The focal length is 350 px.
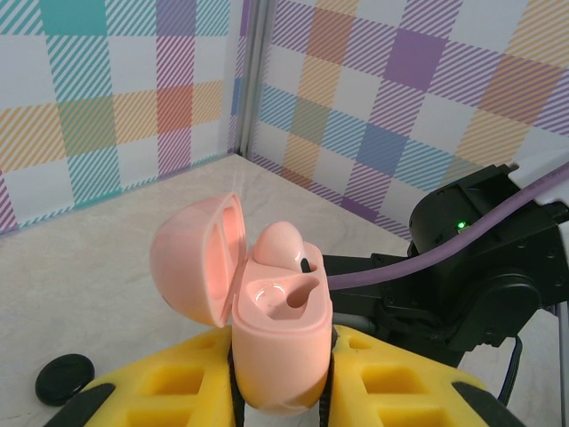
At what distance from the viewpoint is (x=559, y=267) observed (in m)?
0.177

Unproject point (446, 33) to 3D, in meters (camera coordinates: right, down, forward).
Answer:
(0.280, -0.304, 0.579)

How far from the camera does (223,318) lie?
0.252 ft

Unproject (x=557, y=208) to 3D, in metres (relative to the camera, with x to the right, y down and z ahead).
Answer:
(0.138, -0.003, 0.171)

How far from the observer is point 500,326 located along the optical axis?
0.613 feet

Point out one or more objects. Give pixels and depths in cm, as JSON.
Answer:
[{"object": "pink case", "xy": [283, 378], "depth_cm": 6.8}, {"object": "lid", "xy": [197, 258], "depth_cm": 6.7}]

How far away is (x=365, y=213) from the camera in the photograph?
31.11 inches

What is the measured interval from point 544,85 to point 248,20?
1.849 feet

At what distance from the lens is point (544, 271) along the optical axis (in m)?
0.179

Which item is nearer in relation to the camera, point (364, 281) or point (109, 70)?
point (364, 281)

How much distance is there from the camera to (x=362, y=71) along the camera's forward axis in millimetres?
682

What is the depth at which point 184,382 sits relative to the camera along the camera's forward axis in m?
0.069

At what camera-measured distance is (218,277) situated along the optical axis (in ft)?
0.257

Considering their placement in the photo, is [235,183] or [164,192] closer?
[164,192]

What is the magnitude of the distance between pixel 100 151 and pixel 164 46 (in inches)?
8.47

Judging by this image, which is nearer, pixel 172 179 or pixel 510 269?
pixel 510 269

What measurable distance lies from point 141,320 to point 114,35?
0.426 m

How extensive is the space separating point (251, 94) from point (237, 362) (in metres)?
0.816
